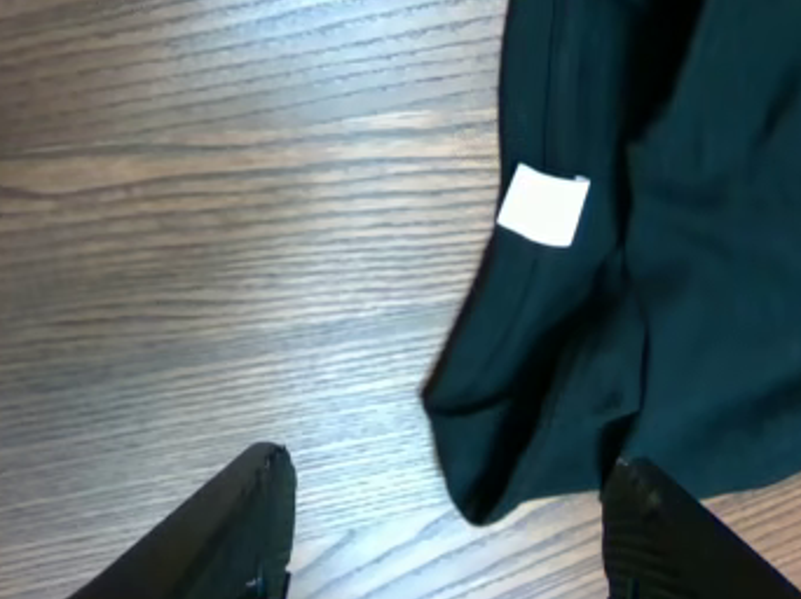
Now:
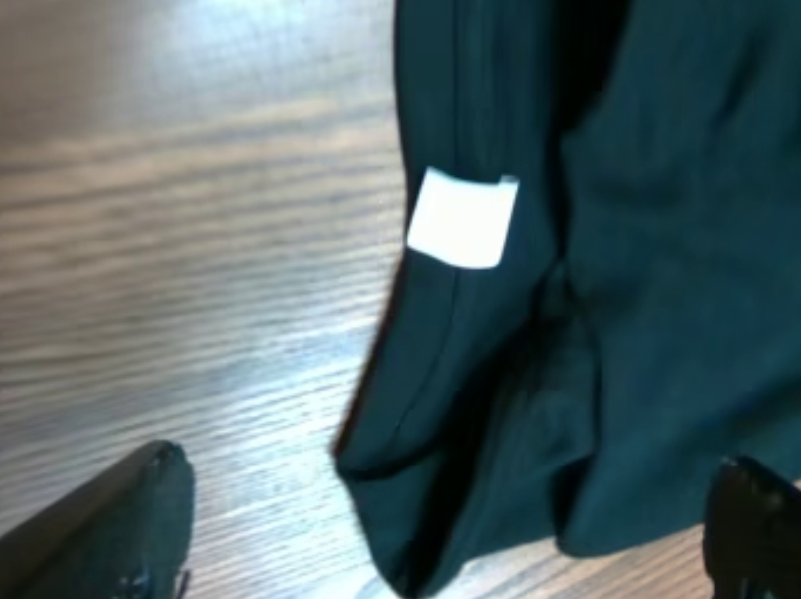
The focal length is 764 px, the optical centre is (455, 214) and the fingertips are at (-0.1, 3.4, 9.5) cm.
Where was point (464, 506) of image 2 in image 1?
[527, 448]
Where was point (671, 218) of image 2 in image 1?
[715, 220]
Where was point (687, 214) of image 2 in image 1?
[729, 217]
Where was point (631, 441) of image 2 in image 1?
[669, 408]
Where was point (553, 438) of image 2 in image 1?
[606, 394]
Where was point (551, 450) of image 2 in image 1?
[604, 404]
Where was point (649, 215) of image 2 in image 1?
[696, 216]
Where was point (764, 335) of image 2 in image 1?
[792, 329]
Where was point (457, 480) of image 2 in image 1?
[523, 426]
